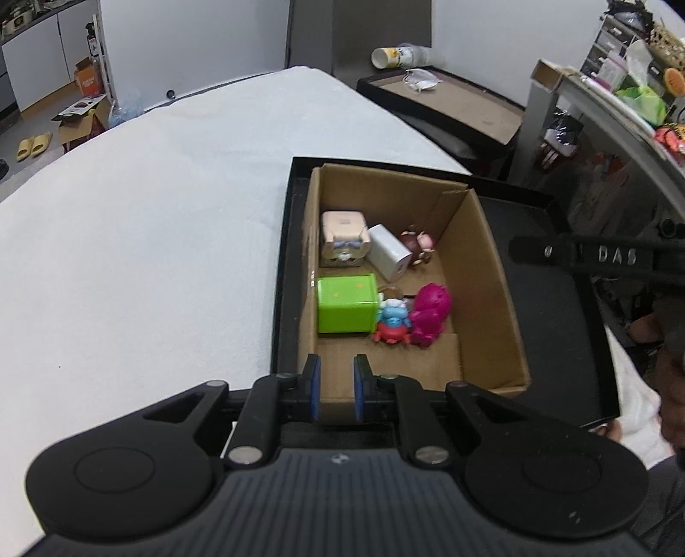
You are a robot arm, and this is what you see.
(1) For this image, determine the depth of the white charger. Tell me briefly.
Solution: Close to 29.6 cm.
(2) How far away does the black tray near 572,387 sit from the point where this was shot? Tell me briefly.
Solution: Around 29.7 cm.
(3) Please tell me the depth of the magenta toy as seen from the camera. Tell me briefly.
Solution: Around 27.7 cm.
(4) From this vantage point, how far off is the cardboard box near 479,348? Tell me briefly.
Solution: 24.9 cm.
